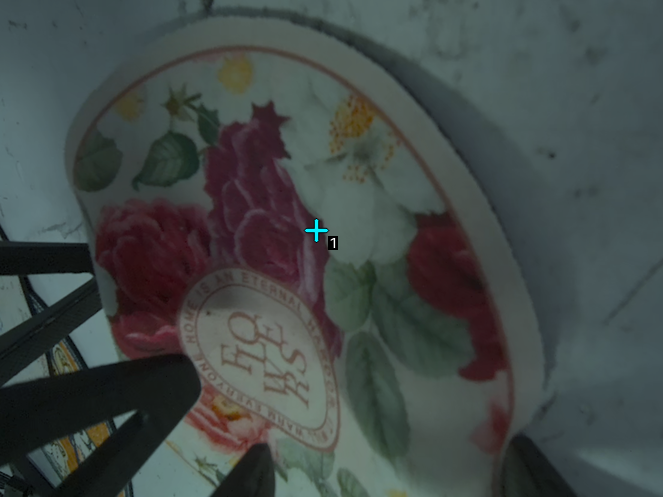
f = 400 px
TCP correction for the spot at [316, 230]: 18 mm left / 45 mm up
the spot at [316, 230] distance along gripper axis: 25 mm
